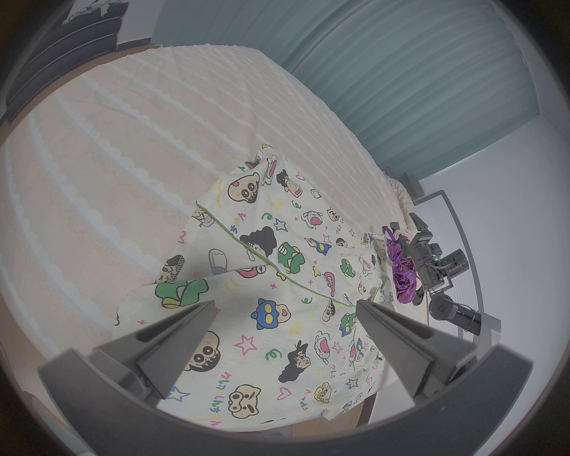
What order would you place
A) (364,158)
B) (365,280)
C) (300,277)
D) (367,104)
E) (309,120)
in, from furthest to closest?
(367,104)
(364,158)
(309,120)
(365,280)
(300,277)

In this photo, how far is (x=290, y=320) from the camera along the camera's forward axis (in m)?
0.194

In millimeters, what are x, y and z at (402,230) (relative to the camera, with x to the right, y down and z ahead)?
(606, 13, 667)

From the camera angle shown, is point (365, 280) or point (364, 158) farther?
point (364, 158)

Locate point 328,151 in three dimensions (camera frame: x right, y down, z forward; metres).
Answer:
(0.161, -0.275, 0.511)

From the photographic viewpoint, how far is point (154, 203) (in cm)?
14.6

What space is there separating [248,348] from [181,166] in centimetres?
24.8

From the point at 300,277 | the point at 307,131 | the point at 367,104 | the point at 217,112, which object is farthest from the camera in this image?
the point at 367,104

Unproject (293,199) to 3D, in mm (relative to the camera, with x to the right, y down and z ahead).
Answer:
(18, -54, 289)

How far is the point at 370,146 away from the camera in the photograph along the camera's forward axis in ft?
4.157

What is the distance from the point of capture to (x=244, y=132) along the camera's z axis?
0.905 feet

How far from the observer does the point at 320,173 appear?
15.87 inches

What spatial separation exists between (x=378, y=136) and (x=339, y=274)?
58.95 inches

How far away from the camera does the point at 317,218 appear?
317 mm

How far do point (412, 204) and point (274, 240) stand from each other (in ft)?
4.966

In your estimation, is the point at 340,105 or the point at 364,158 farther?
the point at 340,105

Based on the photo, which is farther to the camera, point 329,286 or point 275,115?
point 275,115

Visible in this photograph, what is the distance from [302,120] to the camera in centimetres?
48.5

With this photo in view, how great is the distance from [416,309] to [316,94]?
172.2cm

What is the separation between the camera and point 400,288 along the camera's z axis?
1.585 feet

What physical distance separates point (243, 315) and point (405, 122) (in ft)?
5.683

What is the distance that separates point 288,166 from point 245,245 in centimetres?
19.6

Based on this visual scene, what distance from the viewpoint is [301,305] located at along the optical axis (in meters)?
0.214
